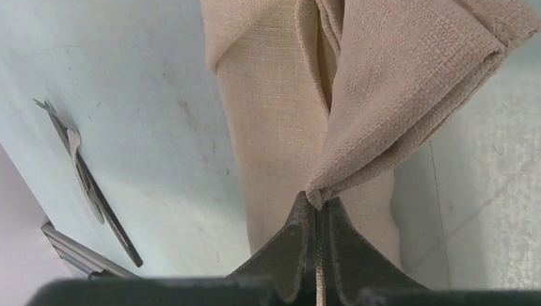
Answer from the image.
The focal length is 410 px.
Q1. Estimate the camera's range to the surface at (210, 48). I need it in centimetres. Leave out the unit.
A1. 20.3

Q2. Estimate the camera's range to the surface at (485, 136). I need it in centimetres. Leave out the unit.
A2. 15.0

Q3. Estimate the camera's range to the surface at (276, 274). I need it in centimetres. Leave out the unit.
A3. 7.8

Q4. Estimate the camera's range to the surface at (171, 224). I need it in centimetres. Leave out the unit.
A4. 40.1

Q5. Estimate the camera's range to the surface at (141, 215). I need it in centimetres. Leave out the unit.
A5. 43.8

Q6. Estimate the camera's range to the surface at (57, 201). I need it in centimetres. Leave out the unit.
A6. 62.0

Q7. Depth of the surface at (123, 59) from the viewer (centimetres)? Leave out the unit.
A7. 30.0

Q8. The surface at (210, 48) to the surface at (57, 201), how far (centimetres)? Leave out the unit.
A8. 51.2

